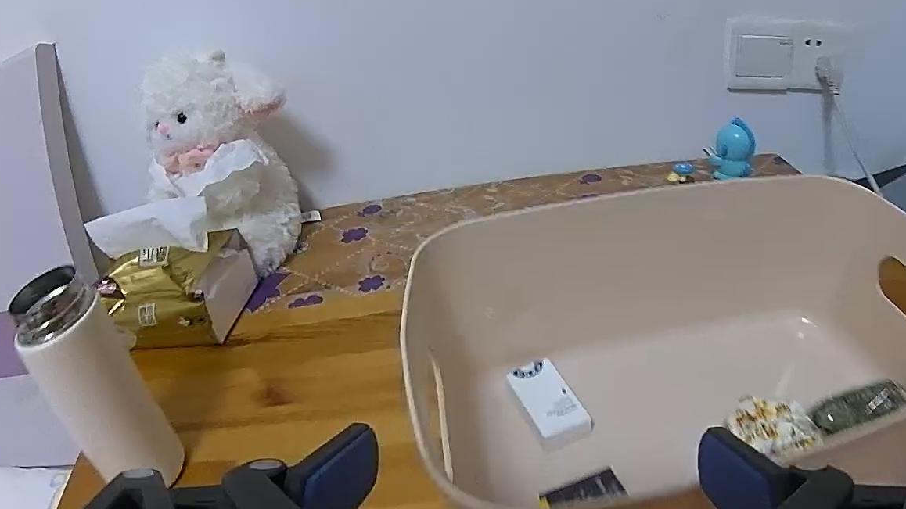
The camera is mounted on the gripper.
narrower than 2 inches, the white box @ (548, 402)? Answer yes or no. Yes.
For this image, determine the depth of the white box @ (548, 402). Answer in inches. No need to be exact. 14 inches.
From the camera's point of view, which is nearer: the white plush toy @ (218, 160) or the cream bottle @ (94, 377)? The cream bottle.
